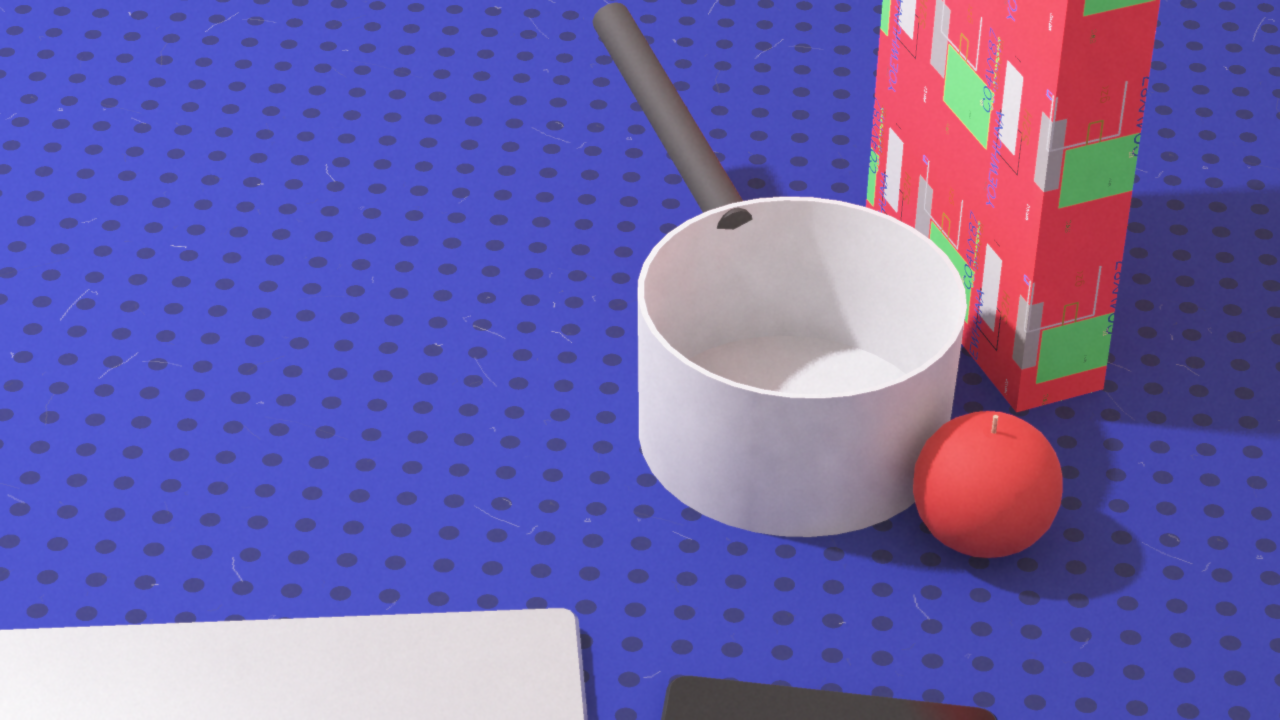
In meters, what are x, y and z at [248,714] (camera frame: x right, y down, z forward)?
(-0.186, 0.169, 1.491)

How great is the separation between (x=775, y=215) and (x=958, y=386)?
0.139 metres

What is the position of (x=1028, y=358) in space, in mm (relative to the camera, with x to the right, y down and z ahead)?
(208, -1, 1673)

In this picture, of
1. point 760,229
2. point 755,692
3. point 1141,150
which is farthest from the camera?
point 1141,150

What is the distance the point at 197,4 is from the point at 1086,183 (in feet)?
2.149

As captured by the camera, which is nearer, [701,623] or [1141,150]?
[701,623]

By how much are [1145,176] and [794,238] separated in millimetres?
282

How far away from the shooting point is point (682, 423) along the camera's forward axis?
1.599 meters

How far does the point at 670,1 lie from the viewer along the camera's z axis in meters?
2.011

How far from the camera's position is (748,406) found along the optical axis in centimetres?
156.4

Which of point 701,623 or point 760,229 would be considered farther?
point 760,229

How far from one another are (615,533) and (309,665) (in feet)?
0.609

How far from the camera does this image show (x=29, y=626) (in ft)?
5.090

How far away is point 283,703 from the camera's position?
1.497 meters

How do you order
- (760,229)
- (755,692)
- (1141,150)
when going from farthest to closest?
(1141,150)
(760,229)
(755,692)

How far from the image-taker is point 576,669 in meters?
1.519

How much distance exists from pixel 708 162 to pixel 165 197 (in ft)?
1.126

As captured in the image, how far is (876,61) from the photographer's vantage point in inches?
77.21

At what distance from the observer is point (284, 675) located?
1.512m

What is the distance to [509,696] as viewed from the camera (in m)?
1.504

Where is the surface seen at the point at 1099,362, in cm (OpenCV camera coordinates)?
(24.9, 0.1, 169.8)

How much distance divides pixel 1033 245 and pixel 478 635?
1.169 ft
